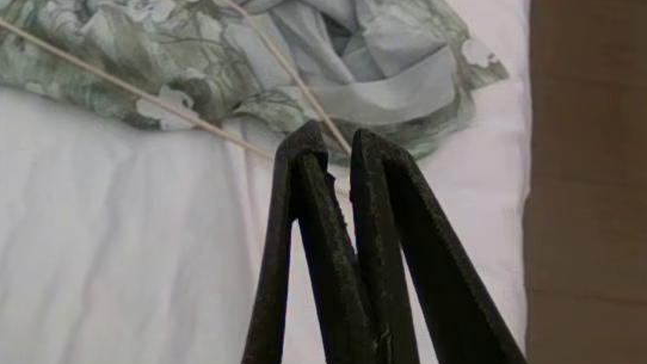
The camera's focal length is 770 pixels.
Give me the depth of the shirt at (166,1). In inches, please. ~24.1 inches.
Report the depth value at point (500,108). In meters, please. ~0.653 meters.
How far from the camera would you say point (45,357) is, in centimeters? ~52.2 centimeters.
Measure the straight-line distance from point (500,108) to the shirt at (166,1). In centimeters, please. ~29.0 centimeters.
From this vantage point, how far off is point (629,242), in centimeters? ~126.6 centimeters.
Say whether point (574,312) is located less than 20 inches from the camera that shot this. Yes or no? No.
